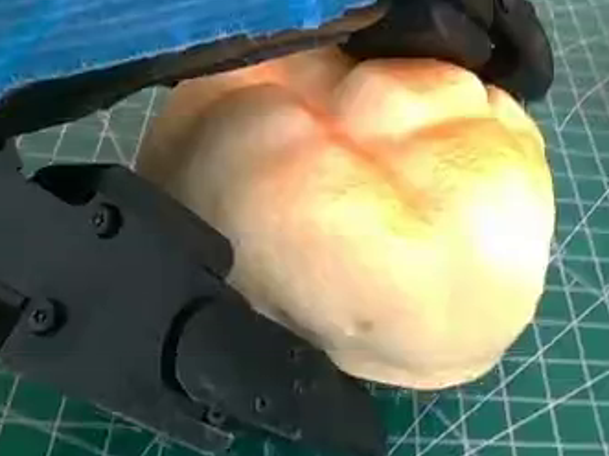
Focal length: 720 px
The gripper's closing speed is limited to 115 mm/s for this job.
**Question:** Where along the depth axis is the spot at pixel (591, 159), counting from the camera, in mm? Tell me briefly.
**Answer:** Looks like 194 mm.

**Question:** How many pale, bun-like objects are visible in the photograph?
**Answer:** Only one.

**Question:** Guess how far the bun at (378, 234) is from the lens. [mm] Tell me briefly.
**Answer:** Maybe 100 mm.

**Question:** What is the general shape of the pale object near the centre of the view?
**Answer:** It is broadly rounded, with a lumpy surface and creases towards its upper part.

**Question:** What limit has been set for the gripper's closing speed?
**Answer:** The gripper's closing speed is limited to 115 mm/s.

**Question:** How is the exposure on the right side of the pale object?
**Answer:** It is overexposed there, with bright areas that have lost surface detail.

